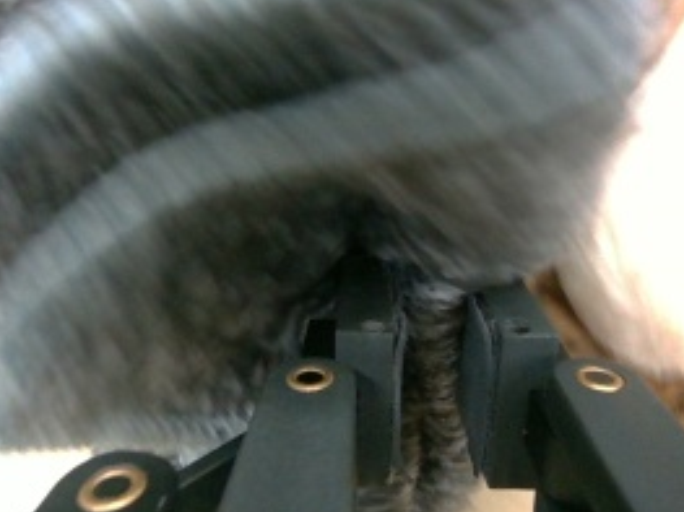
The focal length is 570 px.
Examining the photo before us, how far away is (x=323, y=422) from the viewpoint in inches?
2.47

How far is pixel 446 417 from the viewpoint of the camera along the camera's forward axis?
10.1 cm

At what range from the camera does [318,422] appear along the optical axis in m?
0.063

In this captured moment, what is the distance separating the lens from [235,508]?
0.175ft

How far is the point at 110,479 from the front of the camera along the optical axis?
0.196 feet

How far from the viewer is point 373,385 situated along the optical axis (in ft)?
0.260

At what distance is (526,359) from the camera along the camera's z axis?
75mm

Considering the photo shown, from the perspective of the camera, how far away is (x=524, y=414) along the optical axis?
0.254ft

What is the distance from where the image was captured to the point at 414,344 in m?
0.099
